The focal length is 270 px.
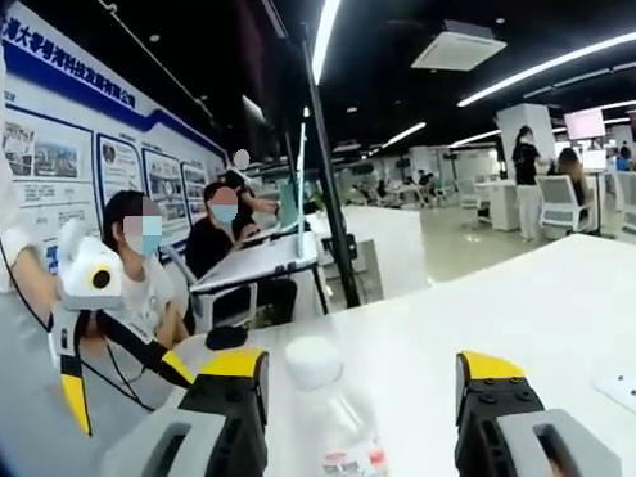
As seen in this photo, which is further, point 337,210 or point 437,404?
point 337,210

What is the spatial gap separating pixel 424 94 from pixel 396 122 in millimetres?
880

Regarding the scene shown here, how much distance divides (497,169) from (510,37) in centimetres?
317.1

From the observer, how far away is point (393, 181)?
504.7 cm

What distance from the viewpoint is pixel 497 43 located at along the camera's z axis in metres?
1.914

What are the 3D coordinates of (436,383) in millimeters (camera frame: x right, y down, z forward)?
(147, 192, 293)

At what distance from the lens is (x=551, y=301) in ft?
1.169

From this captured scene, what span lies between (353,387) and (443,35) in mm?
3061

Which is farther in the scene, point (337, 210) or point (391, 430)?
point (337, 210)

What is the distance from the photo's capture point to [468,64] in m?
2.560

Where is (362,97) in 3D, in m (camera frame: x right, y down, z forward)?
(0.699, -2.426, 4.154)

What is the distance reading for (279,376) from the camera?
398 mm

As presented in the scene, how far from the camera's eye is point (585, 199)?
61.60 inches

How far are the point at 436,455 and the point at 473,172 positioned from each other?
5.773m

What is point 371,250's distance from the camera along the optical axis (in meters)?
2.033

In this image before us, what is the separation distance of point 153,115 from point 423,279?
11.040ft

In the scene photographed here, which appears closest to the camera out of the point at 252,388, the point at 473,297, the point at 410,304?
the point at 252,388

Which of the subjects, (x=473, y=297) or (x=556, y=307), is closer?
(x=556, y=307)

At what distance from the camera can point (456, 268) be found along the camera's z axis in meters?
2.621

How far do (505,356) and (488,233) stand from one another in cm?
403.5

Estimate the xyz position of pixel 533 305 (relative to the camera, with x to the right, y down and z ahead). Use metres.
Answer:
(0.393, 0.128, 0.373)

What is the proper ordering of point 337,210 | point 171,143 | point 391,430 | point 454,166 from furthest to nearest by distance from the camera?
point 454,166 > point 171,143 > point 337,210 > point 391,430

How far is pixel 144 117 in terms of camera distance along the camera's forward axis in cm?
232.7
